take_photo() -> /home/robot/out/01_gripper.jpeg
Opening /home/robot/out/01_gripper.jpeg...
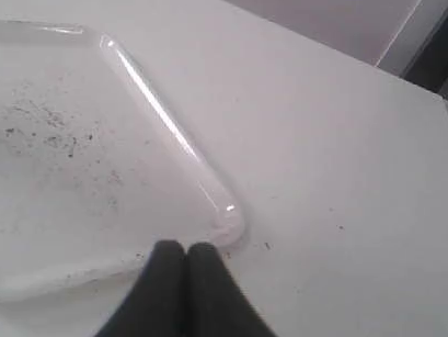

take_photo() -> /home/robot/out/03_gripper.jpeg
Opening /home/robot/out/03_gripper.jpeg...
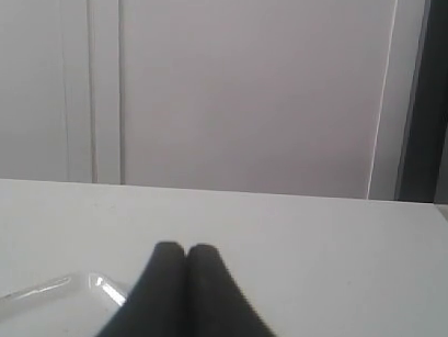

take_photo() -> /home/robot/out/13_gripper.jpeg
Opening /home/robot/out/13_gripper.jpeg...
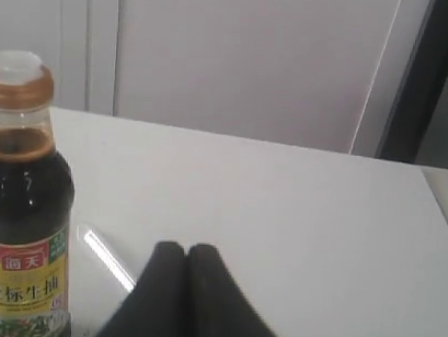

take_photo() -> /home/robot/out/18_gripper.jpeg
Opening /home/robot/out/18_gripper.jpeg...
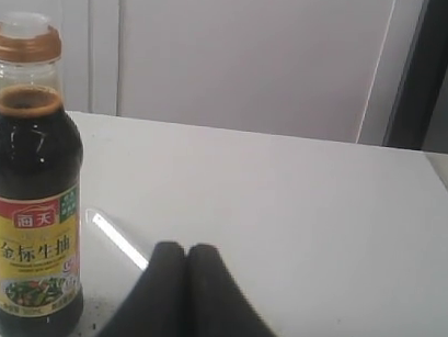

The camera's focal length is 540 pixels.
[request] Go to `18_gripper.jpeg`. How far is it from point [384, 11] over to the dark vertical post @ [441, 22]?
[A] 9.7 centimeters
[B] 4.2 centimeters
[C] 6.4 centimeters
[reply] A
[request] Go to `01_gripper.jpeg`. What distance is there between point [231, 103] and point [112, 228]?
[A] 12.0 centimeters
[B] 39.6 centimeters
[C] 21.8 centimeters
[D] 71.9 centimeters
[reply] C
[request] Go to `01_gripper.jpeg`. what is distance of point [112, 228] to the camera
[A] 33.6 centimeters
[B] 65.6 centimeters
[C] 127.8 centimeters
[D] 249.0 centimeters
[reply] A
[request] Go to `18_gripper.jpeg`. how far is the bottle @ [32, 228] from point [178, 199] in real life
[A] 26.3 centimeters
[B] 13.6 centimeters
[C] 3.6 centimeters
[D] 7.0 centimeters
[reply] A
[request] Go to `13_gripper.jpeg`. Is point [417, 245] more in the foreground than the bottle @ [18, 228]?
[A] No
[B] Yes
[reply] A
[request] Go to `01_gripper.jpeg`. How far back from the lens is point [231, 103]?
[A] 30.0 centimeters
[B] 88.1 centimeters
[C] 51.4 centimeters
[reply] C
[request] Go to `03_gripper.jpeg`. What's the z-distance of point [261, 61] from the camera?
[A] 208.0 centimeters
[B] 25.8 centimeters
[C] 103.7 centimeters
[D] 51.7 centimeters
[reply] C
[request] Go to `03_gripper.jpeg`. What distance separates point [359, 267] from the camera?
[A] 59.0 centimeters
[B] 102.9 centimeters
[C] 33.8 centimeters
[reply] A
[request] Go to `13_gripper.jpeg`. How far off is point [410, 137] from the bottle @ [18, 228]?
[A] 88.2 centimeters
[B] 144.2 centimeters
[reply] A
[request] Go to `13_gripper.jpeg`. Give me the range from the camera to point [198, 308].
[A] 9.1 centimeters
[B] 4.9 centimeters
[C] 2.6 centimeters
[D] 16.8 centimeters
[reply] A
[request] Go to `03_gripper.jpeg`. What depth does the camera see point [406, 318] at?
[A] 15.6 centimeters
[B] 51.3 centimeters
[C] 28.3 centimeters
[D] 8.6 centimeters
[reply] B
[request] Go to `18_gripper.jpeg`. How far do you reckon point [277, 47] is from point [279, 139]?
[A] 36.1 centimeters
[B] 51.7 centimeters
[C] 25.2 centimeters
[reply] A
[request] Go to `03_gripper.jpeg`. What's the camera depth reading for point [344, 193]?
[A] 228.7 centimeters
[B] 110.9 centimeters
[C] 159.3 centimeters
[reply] B
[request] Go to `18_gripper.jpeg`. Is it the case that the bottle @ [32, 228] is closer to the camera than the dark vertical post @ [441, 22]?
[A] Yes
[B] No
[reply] A
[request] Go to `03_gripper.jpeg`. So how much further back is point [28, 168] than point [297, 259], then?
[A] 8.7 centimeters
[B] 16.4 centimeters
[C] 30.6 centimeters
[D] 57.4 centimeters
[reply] D
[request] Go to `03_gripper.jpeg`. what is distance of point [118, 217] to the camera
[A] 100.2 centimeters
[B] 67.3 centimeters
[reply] B
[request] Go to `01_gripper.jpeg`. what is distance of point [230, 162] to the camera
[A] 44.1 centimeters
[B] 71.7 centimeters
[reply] A
